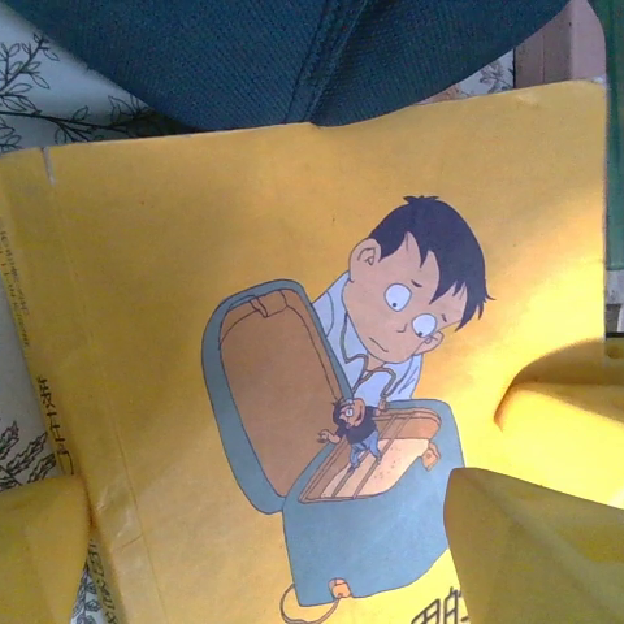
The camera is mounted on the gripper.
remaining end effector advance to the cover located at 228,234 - 35 mm
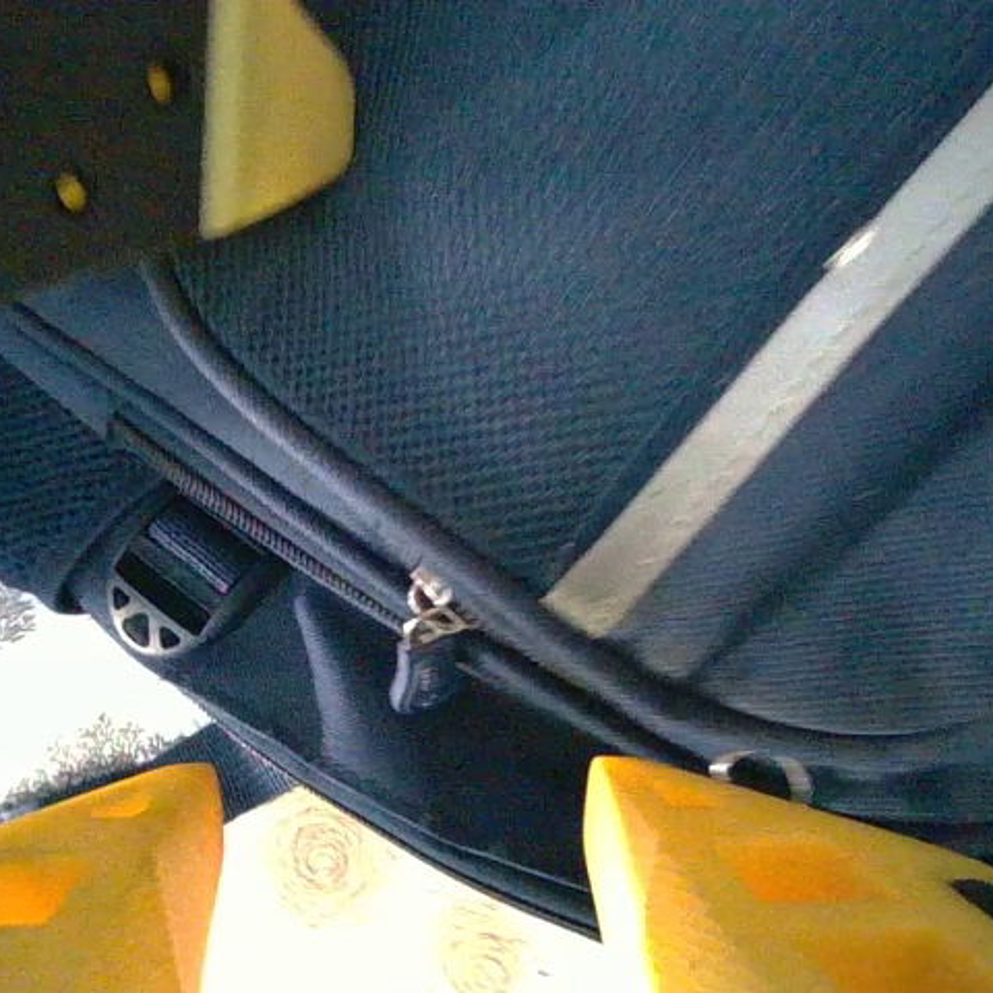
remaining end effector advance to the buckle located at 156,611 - 83 mm
